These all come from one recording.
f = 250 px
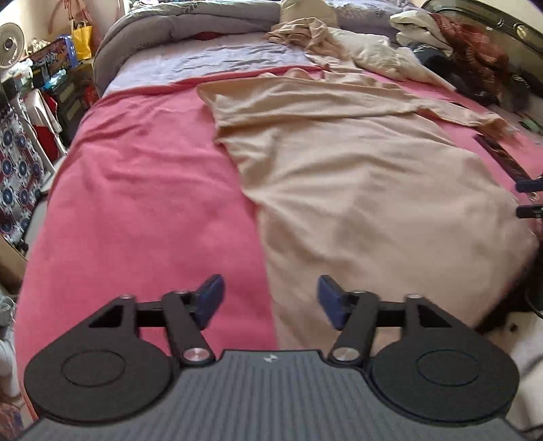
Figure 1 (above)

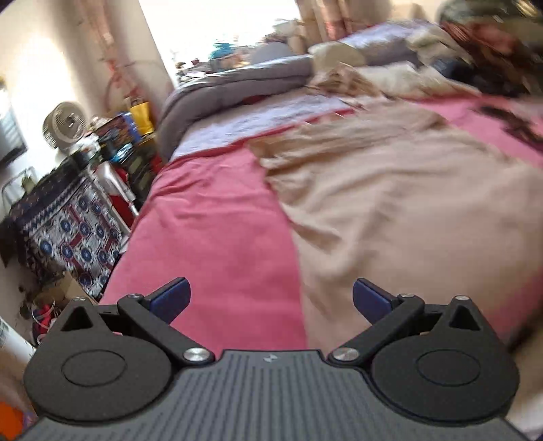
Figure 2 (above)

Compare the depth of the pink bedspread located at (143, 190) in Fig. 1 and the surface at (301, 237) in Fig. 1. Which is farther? The pink bedspread located at (143, 190) in Fig. 1 is further.
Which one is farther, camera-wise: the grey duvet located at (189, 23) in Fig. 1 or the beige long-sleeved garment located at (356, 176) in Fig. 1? The grey duvet is further away.
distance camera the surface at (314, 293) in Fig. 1 It's roughly 174 millimetres from the lens.
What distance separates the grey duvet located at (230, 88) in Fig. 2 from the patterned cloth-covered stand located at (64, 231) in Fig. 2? The distance is about 1050 millimetres.
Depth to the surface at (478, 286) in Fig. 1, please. That's 178 millimetres.
